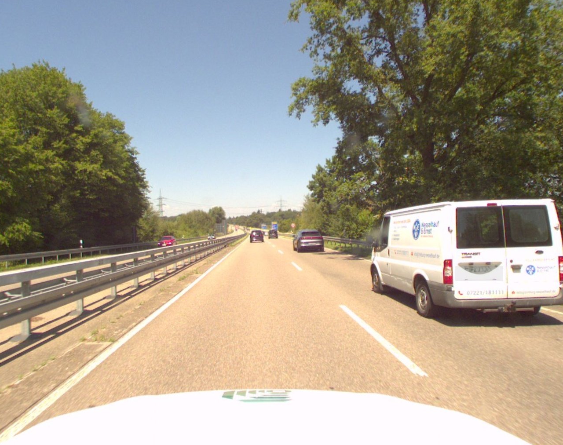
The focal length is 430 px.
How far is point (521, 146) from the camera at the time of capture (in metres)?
20.7

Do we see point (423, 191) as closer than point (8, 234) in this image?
Yes

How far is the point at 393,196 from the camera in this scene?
25.1 m

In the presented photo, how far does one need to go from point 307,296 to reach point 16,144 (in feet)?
95.1

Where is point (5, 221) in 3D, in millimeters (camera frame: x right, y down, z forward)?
(-17460, -63, 25749)

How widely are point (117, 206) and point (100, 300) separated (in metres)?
41.1

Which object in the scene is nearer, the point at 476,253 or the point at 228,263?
the point at 476,253

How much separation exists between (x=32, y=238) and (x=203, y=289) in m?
22.1

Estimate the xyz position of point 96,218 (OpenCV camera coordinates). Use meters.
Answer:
(-20.38, -0.39, 45.27)

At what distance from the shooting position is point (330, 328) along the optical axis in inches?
260

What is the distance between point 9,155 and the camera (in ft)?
86.5

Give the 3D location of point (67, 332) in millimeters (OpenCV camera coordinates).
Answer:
(-3348, 1700, 6402)

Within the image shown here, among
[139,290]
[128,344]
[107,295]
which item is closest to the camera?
[128,344]

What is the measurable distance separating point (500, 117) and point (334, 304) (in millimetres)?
17062

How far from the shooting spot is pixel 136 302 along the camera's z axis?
9156mm

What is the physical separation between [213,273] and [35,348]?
9912 mm

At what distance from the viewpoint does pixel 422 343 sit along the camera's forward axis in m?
5.74

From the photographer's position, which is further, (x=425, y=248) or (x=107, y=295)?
(x=107, y=295)

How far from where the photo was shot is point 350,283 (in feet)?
39.4

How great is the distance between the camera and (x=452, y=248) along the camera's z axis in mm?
6482

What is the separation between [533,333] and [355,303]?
329 cm

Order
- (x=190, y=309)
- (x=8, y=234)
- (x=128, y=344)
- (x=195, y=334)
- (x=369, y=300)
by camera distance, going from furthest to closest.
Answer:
(x=8, y=234)
(x=369, y=300)
(x=190, y=309)
(x=195, y=334)
(x=128, y=344)

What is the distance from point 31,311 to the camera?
5746mm
